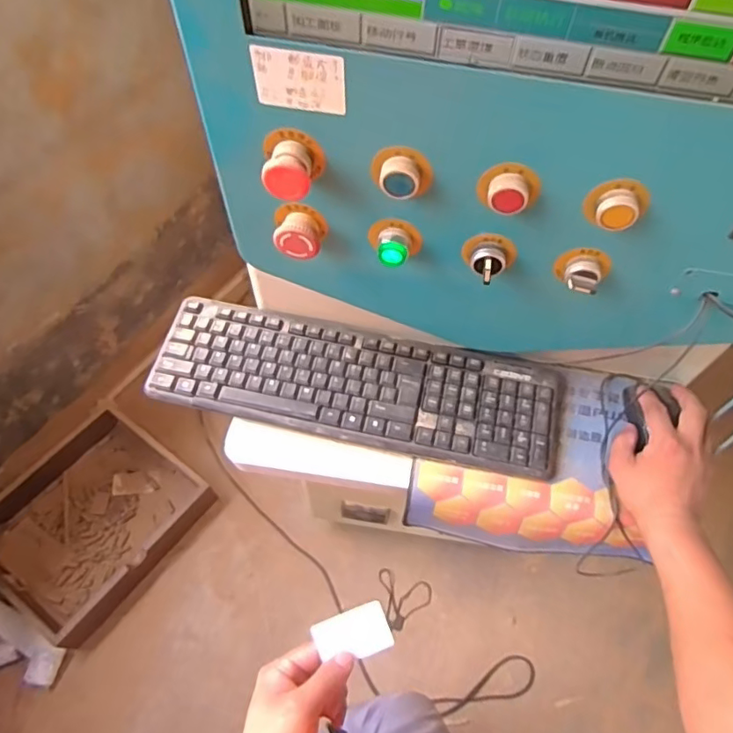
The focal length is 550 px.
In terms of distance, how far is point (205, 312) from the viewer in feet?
2.133

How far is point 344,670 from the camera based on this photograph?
455mm

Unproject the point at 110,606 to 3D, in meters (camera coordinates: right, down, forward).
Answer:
(-0.639, 0.604, 1.425)

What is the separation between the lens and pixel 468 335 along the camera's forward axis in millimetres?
624

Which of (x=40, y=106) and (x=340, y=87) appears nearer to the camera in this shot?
(x=340, y=87)

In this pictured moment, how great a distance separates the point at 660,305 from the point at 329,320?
1.200 feet

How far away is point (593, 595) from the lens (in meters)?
1.413

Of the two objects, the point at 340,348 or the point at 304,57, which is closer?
the point at 304,57

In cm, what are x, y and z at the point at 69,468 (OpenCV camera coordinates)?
(-85.1, 29.5, 164.7)

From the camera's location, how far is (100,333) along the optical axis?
5.800 ft

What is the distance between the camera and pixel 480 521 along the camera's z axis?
1.879ft

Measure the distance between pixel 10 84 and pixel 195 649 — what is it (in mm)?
1358

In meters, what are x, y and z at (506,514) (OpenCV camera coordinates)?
(0.146, 0.153, 0.566)

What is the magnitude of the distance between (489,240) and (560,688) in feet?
4.264

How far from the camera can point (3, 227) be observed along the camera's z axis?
133.6cm

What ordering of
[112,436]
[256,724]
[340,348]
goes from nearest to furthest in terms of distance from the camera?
[256,724] < [340,348] < [112,436]

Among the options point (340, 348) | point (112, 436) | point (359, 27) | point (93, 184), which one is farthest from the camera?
point (112, 436)

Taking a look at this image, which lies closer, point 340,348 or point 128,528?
point 340,348

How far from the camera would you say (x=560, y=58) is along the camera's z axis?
32.9cm

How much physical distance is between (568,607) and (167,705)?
102.9cm

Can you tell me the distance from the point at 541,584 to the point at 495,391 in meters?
1.058

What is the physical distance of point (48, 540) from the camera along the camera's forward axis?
1556mm

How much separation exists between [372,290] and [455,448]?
187 mm
